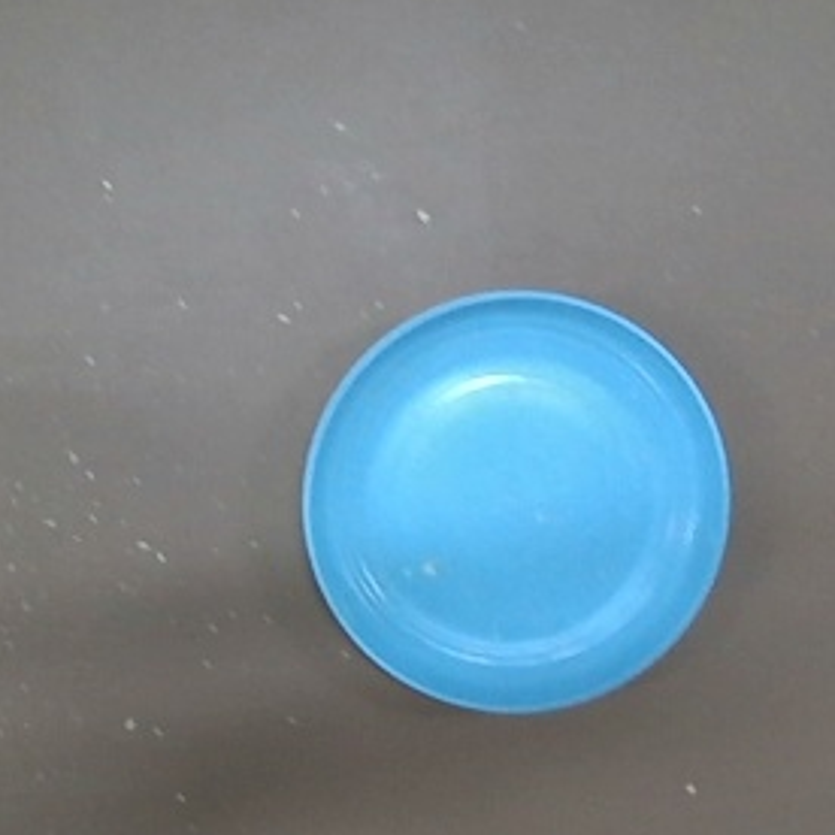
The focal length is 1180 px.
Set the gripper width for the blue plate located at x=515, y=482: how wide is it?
~7.8 in.
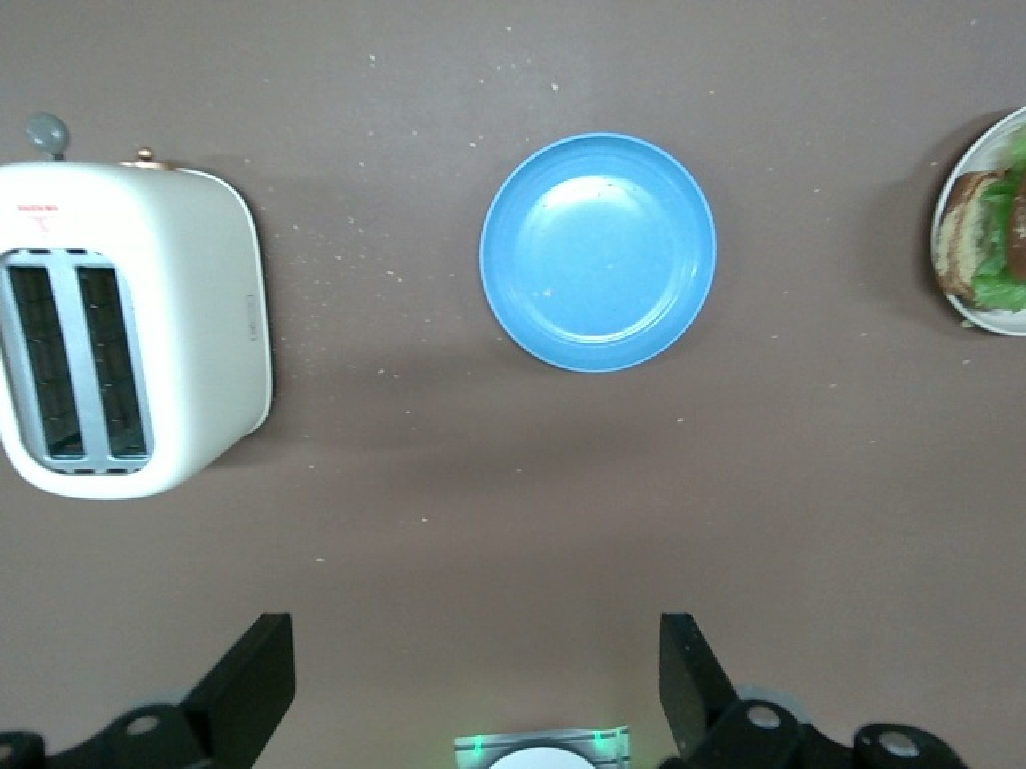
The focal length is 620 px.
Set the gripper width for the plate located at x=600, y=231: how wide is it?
~7.9 in.
